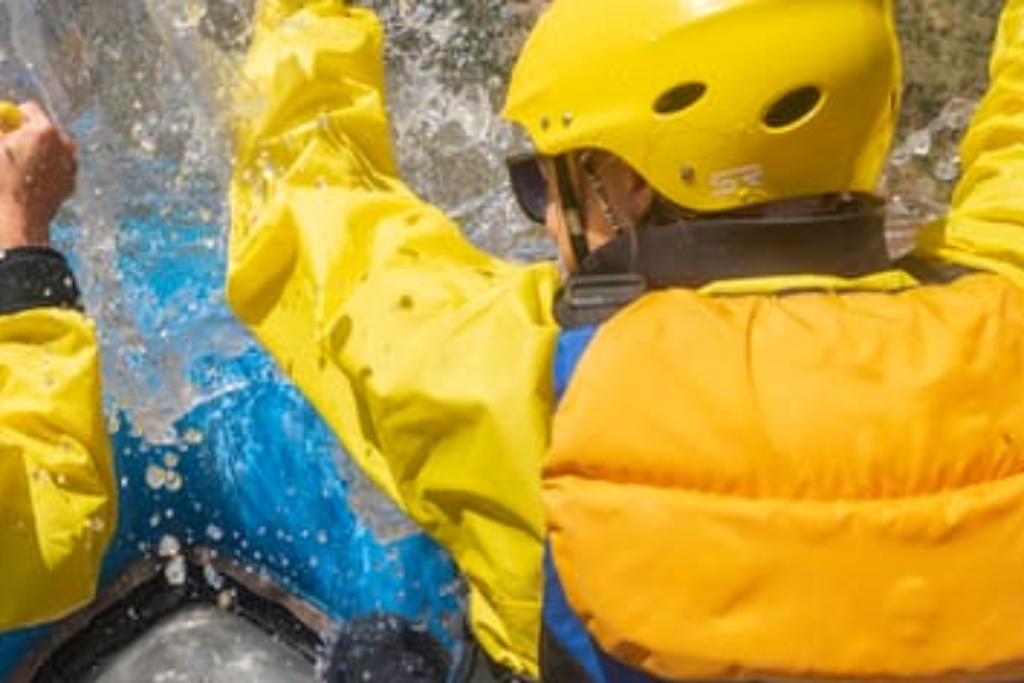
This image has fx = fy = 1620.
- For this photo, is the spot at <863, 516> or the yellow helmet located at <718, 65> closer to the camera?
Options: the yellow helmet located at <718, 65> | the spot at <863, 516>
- the spot at <863, 516>
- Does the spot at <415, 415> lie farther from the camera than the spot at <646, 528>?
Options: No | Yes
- Yes
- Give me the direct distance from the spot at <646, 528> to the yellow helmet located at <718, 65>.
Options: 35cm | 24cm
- 35cm
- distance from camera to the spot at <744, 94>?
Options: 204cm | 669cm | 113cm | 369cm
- 113cm
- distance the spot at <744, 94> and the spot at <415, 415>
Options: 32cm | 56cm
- 32cm
